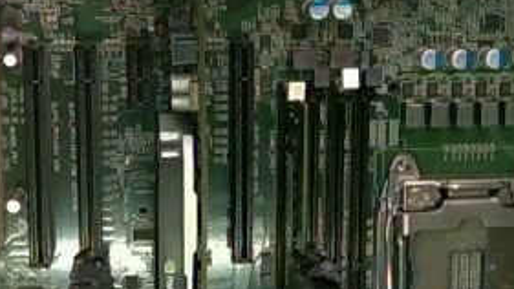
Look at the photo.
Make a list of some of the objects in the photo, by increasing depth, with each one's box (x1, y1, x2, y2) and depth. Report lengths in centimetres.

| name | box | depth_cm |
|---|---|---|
| black RAM slot | [22, 48, 55, 267] | 28.2 |
| gray plastic part | [404, 101, 426, 130] | 29.0 |
| black RAM slot | [75, 46, 102, 249] | 29.1 |
| black RAM slot | [229, 40, 256, 263] | 29.2 |
| black RAM slot | [322, 90, 348, 267] | 29.5 |
| black RAM slot | [294, 99, 324, 245] | 29.6 |

